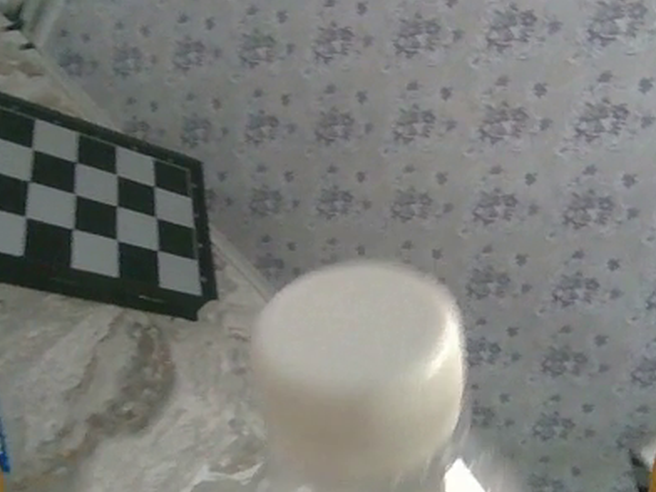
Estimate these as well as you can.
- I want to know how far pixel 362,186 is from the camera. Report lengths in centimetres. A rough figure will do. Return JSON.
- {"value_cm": 71}
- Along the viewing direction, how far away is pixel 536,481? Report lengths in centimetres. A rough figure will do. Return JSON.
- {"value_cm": 78}
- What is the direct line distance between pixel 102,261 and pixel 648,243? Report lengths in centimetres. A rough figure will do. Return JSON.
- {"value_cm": 50}
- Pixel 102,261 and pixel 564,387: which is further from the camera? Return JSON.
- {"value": "pixel 564,387"}
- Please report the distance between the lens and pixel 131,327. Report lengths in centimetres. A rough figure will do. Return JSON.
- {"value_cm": 58}
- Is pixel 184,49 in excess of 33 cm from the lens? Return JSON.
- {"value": true}
